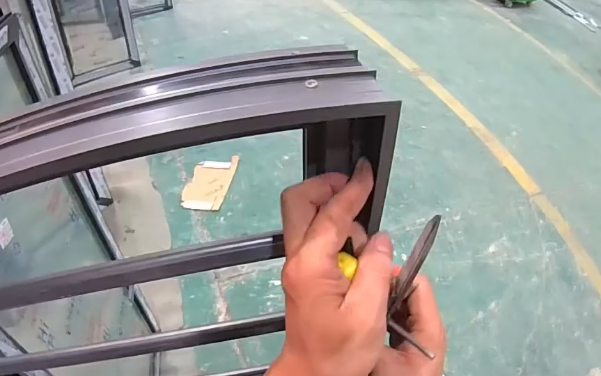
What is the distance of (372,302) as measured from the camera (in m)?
0.258

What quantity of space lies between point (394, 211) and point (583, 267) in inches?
42.98

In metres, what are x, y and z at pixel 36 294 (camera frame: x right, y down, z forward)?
(-0.237, 0.087, 0.325)

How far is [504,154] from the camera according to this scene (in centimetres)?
224.4

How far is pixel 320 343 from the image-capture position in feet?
0.826

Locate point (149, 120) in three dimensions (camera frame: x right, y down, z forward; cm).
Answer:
(-8.7, -4.3, 24.1)

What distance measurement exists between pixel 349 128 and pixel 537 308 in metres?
1.848

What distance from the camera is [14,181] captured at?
217mm

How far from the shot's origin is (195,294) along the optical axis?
1.712m

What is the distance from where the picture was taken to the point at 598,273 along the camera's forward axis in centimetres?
186.1

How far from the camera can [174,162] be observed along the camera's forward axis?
225.8cm

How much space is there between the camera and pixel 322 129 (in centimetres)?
30.6

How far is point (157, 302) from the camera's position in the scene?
1572 mm

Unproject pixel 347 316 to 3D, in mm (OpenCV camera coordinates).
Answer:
(29, 77, 253)
